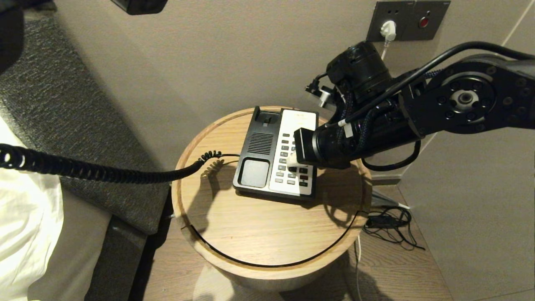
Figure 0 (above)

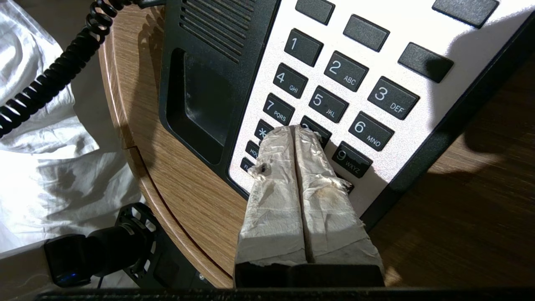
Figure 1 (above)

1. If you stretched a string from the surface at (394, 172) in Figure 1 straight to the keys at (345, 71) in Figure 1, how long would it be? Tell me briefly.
Somewhere around 43 millimeters.
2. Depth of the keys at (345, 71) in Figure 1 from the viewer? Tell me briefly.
Approximately 100 millimeters.
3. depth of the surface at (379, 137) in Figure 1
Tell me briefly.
Close to 101 millimeters.
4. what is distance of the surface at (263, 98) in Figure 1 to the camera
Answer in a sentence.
I'd estimate 127 millimeters.
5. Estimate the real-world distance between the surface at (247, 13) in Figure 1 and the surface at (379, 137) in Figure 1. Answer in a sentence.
I'd say 77 millimeters.
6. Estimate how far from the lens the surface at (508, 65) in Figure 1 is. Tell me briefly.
Maybe 74 millimeters.
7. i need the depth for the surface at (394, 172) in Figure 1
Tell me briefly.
Close to 102 millimeters.
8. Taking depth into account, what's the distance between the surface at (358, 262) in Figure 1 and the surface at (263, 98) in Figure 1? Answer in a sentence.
I'd say 84 millimeters.
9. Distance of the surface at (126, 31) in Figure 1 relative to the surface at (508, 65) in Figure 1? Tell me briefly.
approx 248 millimeters
